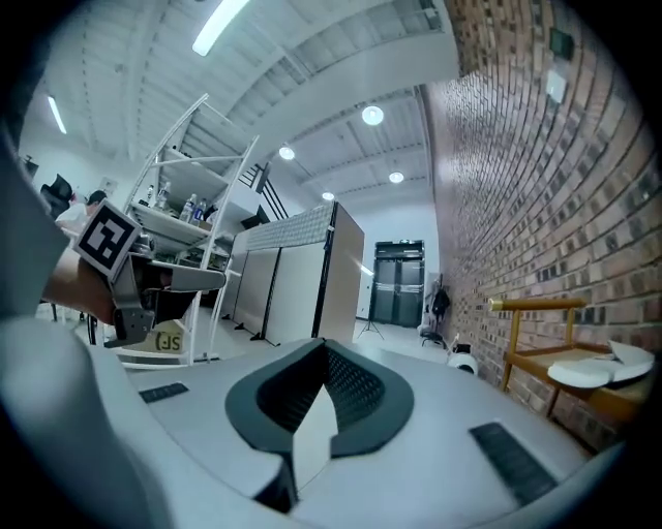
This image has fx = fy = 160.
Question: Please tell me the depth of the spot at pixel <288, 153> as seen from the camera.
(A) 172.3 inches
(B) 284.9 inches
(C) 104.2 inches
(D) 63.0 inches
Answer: (A)

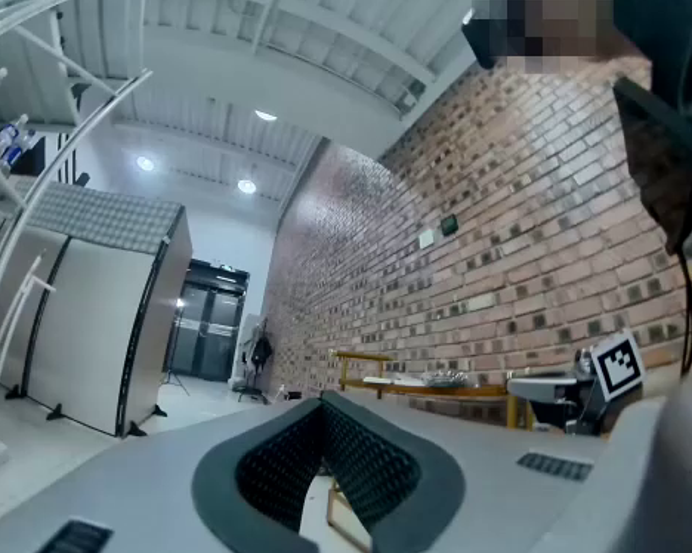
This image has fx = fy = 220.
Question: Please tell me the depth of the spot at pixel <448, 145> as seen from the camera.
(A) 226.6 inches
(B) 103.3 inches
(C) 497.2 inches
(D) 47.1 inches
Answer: (D)

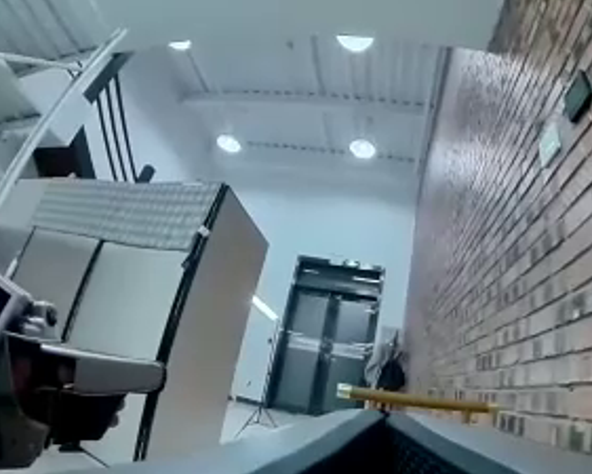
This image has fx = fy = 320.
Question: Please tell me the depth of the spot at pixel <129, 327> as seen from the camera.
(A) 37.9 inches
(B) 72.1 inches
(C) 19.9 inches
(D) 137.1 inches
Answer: (B)

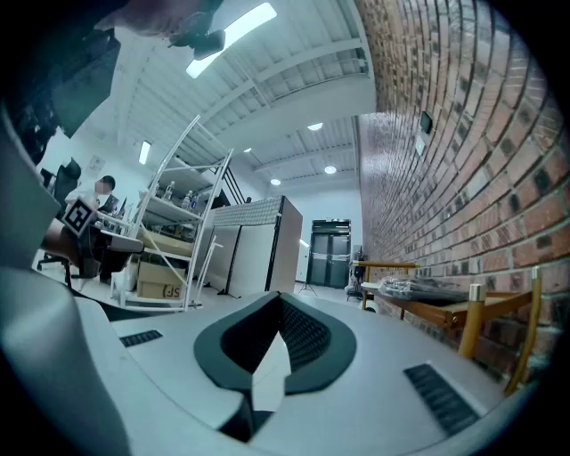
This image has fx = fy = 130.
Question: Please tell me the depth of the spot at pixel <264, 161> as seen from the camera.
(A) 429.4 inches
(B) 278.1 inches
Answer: (B)

